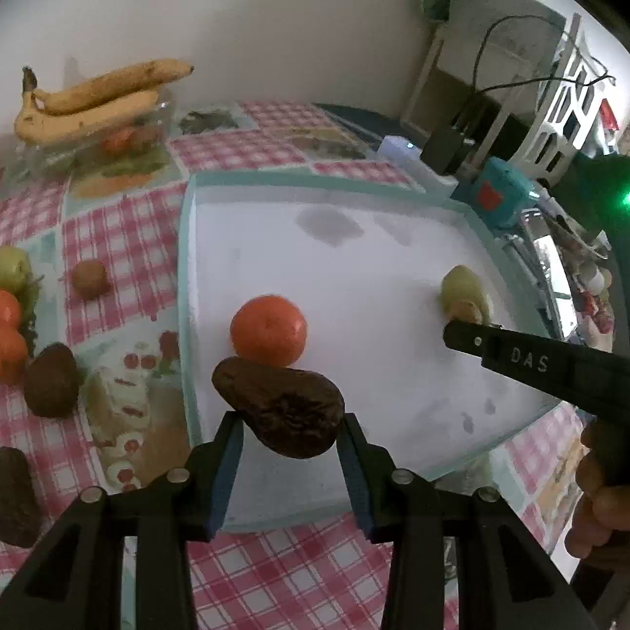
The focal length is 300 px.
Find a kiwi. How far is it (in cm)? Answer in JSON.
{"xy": [89, 279], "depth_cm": 15.6}
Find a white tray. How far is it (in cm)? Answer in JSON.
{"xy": [378, 403], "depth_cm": 16.9}
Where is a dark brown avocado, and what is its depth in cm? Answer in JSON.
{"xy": [281, 412], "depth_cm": 10.2}
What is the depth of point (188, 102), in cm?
33.3
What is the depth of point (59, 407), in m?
0.120
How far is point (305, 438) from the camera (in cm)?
10.0
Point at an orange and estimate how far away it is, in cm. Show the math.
Location: (269, 330)
Edges: (231, 321), (307, 337)
Apparent size = sqrt((307 - 231)^2 + (337 - 321)^2) = 78 px
True size ≈ 3.9 cm
Distance from the camera = focal length * true size / apparent size = 300 * 3.9 / 78 = 15.0 cm
